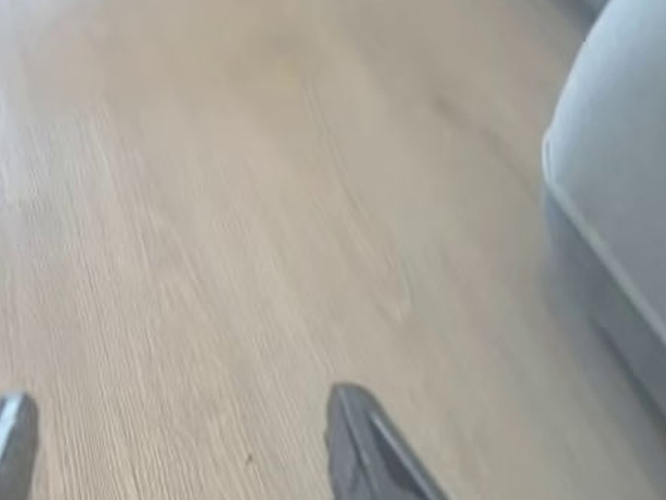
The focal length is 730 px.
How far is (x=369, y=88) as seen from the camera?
2.990 feet

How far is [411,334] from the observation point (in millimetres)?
672

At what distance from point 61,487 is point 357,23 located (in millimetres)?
714

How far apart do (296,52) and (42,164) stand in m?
0.35

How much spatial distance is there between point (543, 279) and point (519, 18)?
454 mm

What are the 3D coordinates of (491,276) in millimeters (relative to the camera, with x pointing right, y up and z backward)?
(146, -26, -731)

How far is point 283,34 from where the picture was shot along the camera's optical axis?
0.97 metres

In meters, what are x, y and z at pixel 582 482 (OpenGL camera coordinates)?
(0.192, -0.183, -0.596)

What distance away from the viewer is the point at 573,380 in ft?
2.17

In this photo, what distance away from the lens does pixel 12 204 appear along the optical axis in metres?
0.72

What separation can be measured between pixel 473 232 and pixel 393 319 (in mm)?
144

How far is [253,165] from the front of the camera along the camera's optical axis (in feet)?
2.63

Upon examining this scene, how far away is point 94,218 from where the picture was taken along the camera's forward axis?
0.72 meters

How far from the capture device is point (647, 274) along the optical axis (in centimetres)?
54.4

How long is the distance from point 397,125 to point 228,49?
24.3cm

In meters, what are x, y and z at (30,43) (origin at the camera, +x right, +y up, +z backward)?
(-0.389, 0.268, -0.910)

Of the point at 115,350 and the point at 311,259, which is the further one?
the point at 311,259

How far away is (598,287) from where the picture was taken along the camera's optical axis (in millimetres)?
602

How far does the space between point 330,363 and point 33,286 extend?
11.41 inches
